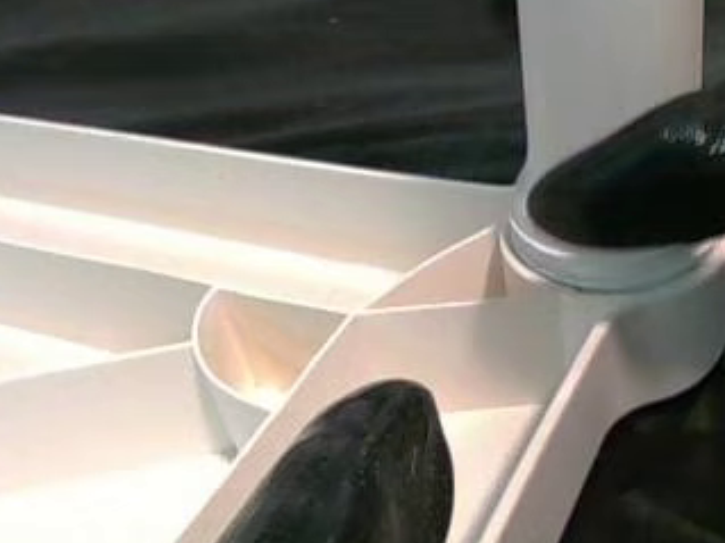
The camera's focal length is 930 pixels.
The camera sees the spot at pixel (451, 351) at a depth of 200 millimetres.
The distance from the camera to the spot at pixel (705, 521) is 174 millimetres.
Looking through the camera, the spot at pixel (439, 160) is about 285 millimetres away.
The spot at pixel (85, 296) sits 251 millimetres from the camera.
With the spot at pixel (535, 269) set to zero depth, the spot at pixel (198, 89) sits at 172 millimetres.
In camera coordinates, the spot at pixel (662, 528) has a depth of 176 millimetres.
The vector from the spot at pixel (451, 351) to the spot at pixel (439, 160) has a length of 100 millimetres.
